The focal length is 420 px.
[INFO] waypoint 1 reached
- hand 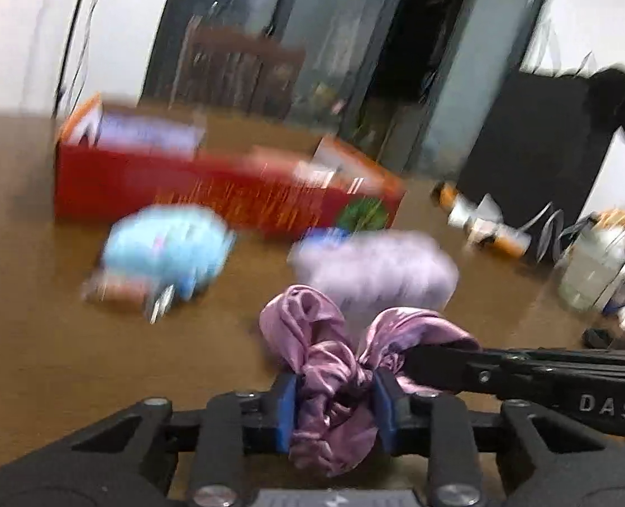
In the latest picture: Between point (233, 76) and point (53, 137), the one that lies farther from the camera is point (233, 76).
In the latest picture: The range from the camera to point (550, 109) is 62.6 centimeters.
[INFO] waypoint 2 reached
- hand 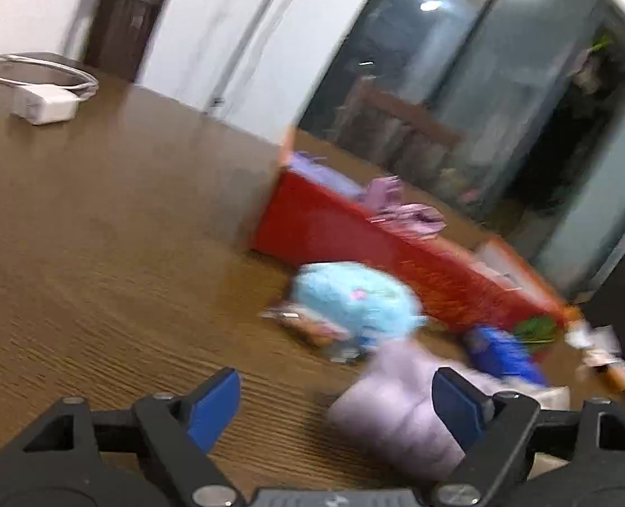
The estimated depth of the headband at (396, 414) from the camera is 17.2 centimeters.
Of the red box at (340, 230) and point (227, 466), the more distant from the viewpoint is the red box at (340, 230).
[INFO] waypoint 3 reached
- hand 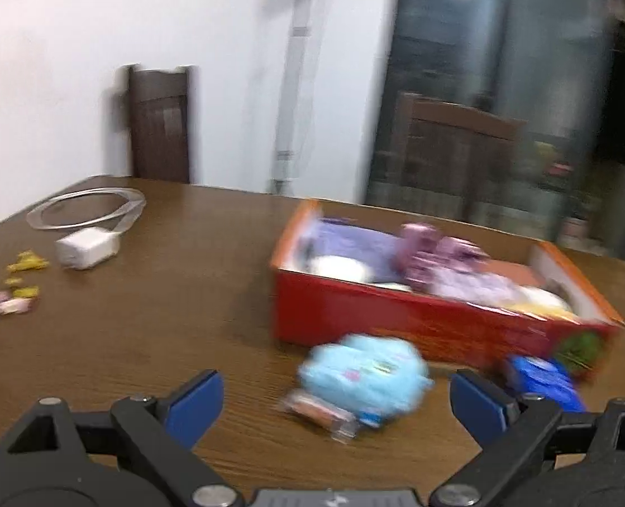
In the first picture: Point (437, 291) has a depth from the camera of 25.3 centimeters.
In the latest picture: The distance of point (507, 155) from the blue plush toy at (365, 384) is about 122.3 centimeters.
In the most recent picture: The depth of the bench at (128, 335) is 34.2 centimeters.
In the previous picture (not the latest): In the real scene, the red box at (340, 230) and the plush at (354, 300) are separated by 7.2 centimeters, point to point.
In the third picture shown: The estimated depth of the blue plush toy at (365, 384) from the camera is 27.5 centimeters.
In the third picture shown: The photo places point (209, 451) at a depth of 24.3 centimeters.
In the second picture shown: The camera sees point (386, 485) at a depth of 17.4 centimeters.
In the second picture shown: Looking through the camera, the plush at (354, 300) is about 25.8 centimeters away.
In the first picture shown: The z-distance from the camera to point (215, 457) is 7.2 centimeters.
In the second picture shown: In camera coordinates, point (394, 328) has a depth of 26.1 centimeters.
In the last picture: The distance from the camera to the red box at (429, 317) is 32.9 centimeters.
